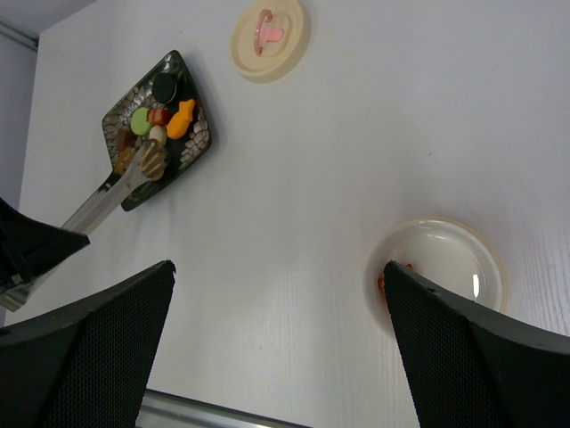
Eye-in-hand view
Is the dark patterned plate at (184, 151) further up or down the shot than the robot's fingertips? up
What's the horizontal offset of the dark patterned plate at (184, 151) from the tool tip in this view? 14.0 centimeters to the left
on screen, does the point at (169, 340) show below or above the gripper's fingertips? below
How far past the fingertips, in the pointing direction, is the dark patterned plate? 31.7 centimeters
